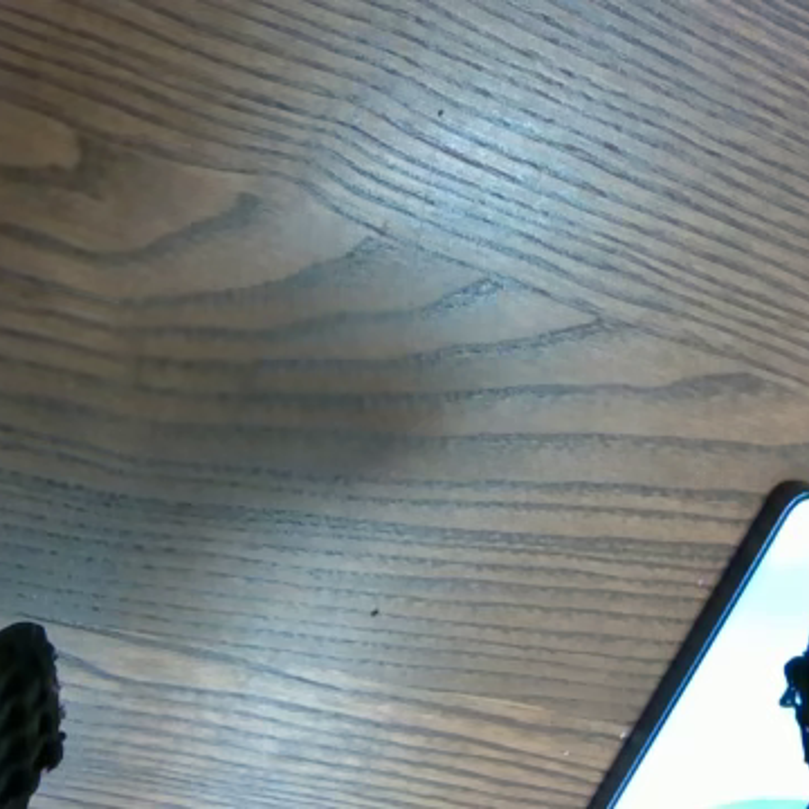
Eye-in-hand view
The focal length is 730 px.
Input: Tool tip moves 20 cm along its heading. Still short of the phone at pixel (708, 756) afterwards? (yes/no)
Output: no
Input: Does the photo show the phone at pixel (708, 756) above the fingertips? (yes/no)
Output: no
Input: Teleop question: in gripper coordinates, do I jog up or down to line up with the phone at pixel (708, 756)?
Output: down
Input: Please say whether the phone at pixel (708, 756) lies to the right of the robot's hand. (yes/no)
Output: yes
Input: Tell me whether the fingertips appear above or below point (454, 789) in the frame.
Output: above
